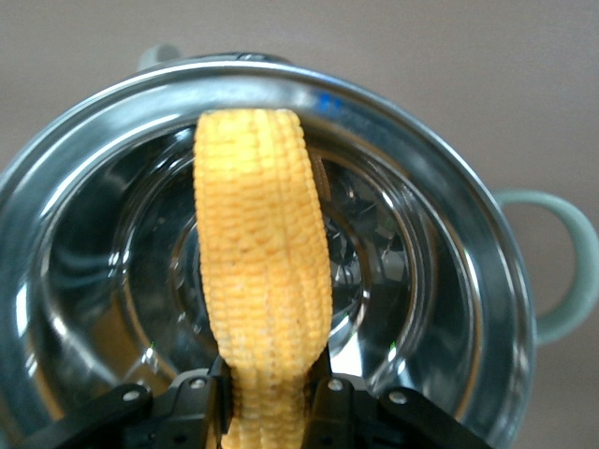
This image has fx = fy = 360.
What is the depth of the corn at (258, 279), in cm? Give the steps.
Actual size ≈ 4.4 cm
Edges: (203, 284), (330, 273)
Size in the image = sqrt((330 - 203)^2 + (284 - 273)^2) = 127 px
Distance = focal length * actual size / size in the image = 360 * 4.4 / 127 = 12.5 cm
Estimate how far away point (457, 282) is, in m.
0.163
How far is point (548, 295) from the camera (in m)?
0.277
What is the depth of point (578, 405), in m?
0.294
